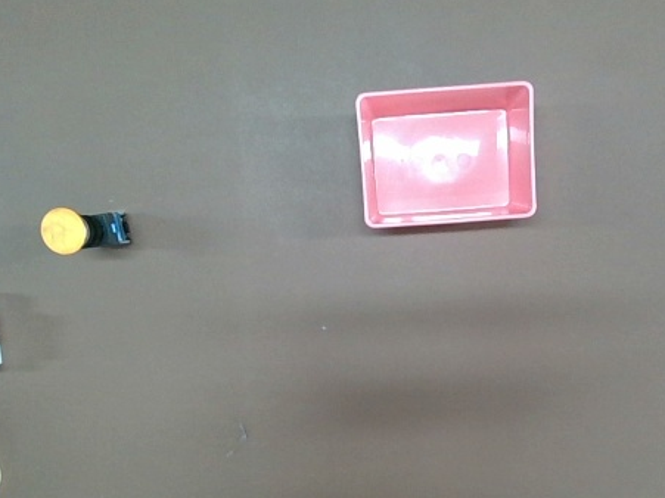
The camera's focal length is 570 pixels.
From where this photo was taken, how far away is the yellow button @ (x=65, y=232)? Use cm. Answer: 47.5 cm
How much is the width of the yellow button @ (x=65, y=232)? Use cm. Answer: 3.8 cm
